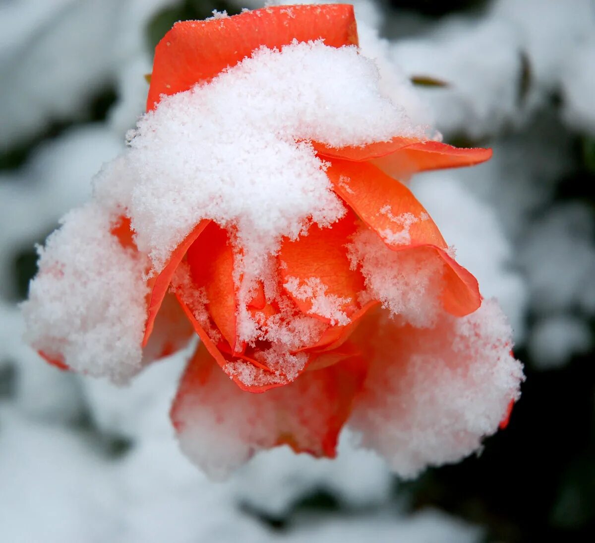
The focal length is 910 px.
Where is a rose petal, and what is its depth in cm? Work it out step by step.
Pixel: (240, 41)
Endpoints: (154, 66), (352, 9)
Span in pixels = sqrt((352 - 154)^2 + (66 - 9)^2) = 206 px
True span: about 3.1 cm
Depth = focal length * true span / span in pixels = 910 * 3.1 / 206 = 13.7 cm
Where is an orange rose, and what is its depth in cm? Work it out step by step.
Pixel: (318, 287)
Endpoints: (232, 19), (403, 473)
Span in pixels = sqrt((403 - 232)^2 + (473 - 19)^2) = 485 px
True span: about 7.3 cm
Depth = focal length * true span / span in pixels = 910 * 7.3 / 485 = 13.7 cm
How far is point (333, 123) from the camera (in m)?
0.133
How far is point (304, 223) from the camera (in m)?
0.133
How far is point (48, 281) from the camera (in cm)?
15.3
